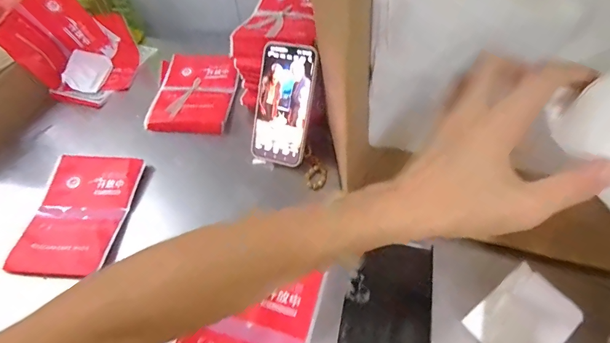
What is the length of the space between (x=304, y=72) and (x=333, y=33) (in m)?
0.058

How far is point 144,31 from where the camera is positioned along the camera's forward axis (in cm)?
66.4

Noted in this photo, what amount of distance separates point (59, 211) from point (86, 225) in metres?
0.043

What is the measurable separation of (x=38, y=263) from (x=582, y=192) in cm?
54.1

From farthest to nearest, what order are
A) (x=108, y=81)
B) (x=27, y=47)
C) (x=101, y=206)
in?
(x=108, y=81)
(x=27, y=47)
(x=101, y=206)

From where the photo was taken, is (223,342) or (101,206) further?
(101,206)

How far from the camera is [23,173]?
0.506 meters

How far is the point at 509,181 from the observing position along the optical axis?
0.210 metres

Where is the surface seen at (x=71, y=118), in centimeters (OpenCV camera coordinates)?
(-37.6, -8.5, 55.6)

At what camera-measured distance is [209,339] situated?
13.54 inches

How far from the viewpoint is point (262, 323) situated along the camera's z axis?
1.155ft

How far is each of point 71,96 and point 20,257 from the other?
0.926ft

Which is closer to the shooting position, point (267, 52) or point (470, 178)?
point (470, 178)

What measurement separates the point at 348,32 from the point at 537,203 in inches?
11.27

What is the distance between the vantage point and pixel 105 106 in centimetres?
56.7

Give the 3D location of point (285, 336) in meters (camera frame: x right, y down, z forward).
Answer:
(-0.019, 0.165, 0.344)

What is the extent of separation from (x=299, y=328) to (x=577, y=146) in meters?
0.281

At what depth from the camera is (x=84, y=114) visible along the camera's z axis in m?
0.565

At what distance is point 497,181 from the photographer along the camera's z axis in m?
0.211

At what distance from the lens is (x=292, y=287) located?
0.370 meters

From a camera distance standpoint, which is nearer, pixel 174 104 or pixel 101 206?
pixel 101 206

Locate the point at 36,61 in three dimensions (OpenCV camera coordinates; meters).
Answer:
(-0.421, -0.172, 0.541)

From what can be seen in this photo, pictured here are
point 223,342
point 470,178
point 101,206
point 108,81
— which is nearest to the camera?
point 470,178
